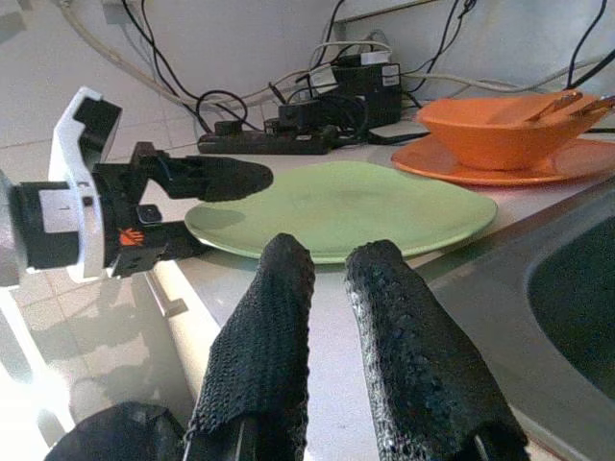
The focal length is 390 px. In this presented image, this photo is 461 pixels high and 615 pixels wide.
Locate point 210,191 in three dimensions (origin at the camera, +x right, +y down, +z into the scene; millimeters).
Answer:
(-72, -24, 287)

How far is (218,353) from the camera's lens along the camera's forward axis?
2.56 inches

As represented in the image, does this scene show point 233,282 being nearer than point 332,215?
Yes

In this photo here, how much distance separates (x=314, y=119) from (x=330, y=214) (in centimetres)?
31.3

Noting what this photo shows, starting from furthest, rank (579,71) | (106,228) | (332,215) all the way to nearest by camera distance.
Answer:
1. (579,71)
2. (332,215)
3. (106,228)

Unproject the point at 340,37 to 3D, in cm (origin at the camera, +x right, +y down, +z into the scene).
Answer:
(7.3, -41.4, 85.4)

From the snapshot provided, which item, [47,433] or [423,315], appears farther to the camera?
[47,433]

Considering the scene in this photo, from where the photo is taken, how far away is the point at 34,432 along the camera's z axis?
778mm

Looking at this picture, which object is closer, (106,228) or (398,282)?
(398,282)

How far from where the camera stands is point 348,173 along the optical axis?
40.8 cm

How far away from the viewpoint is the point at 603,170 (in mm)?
337

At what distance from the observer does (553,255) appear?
24.8 centimetres

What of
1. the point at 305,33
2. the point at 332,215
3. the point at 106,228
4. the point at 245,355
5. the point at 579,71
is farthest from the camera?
the point at 305,33

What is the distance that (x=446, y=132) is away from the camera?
36.6cm

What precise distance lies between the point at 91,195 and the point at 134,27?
58.4cm

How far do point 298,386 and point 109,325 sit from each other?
864mm

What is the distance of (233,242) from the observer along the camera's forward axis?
274 millimetres

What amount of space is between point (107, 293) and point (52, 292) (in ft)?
0.31

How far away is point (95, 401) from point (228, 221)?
747mm

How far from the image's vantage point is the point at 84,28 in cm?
63.8

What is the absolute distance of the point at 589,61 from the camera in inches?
17.99

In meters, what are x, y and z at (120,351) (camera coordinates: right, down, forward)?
(-0.403, 0.276, 0.818)

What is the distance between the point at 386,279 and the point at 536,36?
0.58 metres
